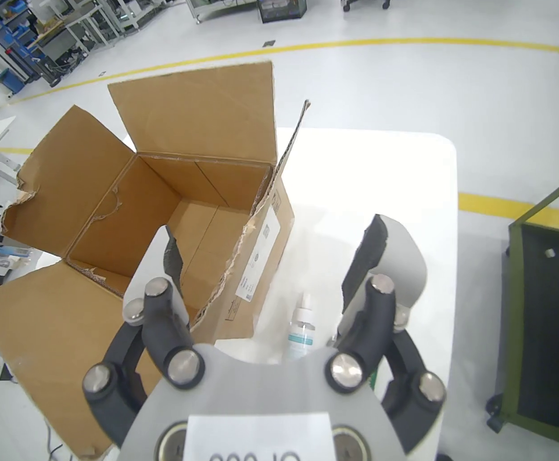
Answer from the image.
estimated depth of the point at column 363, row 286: 0.084 m
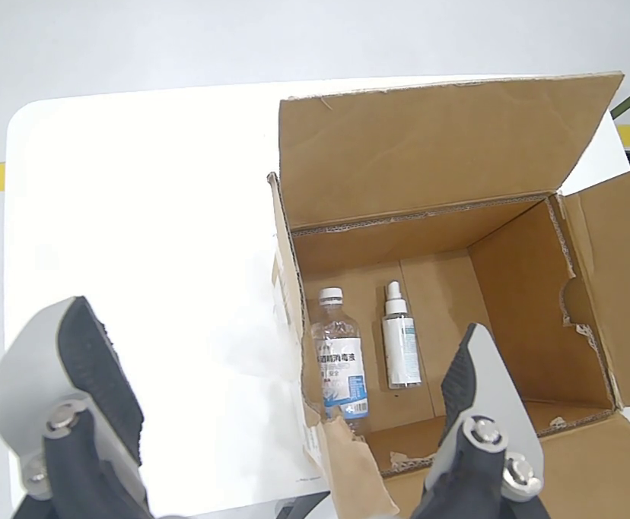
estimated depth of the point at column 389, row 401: 0.466 m
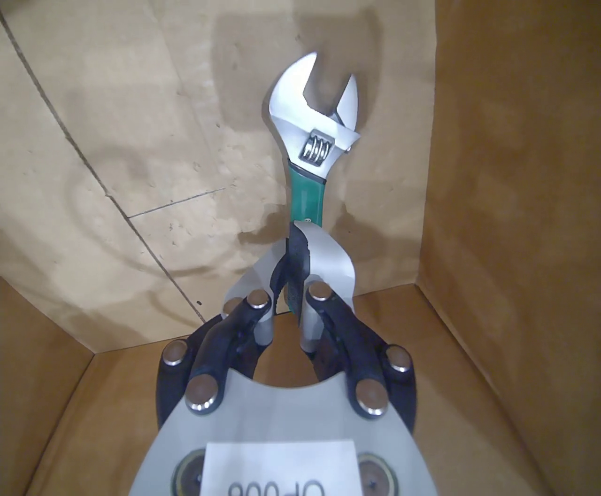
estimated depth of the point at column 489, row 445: 0.095 m
